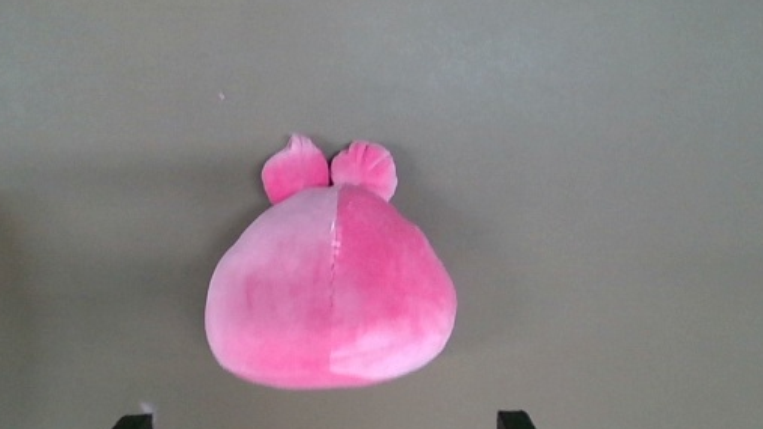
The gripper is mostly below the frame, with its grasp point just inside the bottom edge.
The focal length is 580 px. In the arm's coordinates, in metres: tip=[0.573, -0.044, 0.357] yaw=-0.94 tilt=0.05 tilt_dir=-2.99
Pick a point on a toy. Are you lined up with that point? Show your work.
Toy: at (331, 292)
Spot straight below the gripper: (354, 240)
Gap right in the picture ≈ -0.015 m
Gap up in the picture ≈ -0.032 m
Picture right, in the arm's axes = (cos(yaw), sin(yaw)) = (cos(-0.94), sin(-0.94)) = (0.590, -0.808)
Picture up, in the arm's axes = (-sin(yaw), cos(yaw)) = (0.808, 0.590)
Move = gap right · picture right + gap up · picture up = -0.015 · (0.590, -0.808) + (-0.032) · (0.808, 0.590) = (-0.035, -0.007) m
Goal = tip + move = (0.573, -0.044) + (-0.035, -0.007) = (0.538, -0.051) m
Length of the move = √((-0.035)² + (-0.007)²) = 0.036 m
Lined up (within 0.02 m)? 0.036 ≥ 0.02, so no
